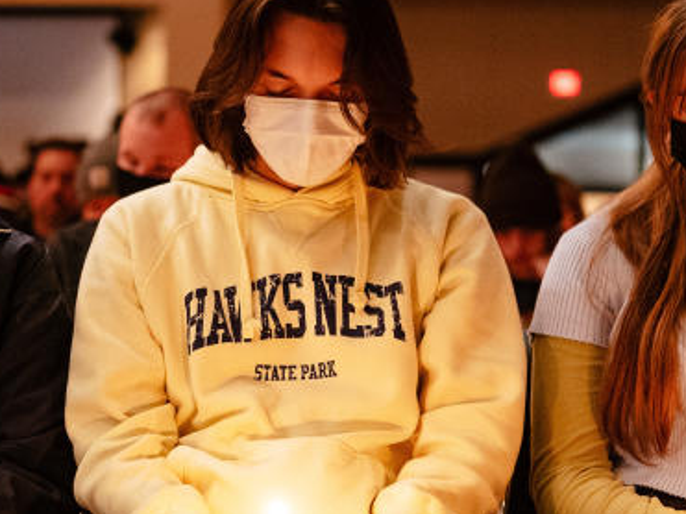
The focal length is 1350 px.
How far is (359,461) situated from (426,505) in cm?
13

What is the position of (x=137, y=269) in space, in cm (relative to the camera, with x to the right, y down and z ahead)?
(-32, 2, 207)

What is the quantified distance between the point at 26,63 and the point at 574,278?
34.3 feet

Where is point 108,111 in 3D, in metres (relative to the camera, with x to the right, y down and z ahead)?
(-2.02, -1.25, 11.59)

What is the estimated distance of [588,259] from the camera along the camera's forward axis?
2.21m

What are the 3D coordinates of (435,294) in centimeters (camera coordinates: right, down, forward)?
(14, 6, 211)

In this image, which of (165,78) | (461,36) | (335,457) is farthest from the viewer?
(461,36)

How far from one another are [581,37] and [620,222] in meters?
9.96

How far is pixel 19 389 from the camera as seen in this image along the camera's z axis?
2.09 m

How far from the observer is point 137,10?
382 inches

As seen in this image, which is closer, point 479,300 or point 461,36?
point 479,300

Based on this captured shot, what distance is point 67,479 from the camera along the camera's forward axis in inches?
83.4

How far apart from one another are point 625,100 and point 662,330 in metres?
7.73

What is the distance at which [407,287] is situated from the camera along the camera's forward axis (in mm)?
2092

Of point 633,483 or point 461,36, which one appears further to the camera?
point 461,36

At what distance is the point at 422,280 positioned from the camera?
2101 millimetres

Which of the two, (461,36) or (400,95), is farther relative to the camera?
(461,36)

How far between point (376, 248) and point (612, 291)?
1.31 feet

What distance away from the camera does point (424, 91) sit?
12.0 meters

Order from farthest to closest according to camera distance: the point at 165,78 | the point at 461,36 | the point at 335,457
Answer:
the point at 461,36, the point at 165,78, the point at 335,457

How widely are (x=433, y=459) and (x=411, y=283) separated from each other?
297 mm

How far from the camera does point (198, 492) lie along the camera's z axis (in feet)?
6.36

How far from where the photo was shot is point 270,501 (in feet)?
5.91
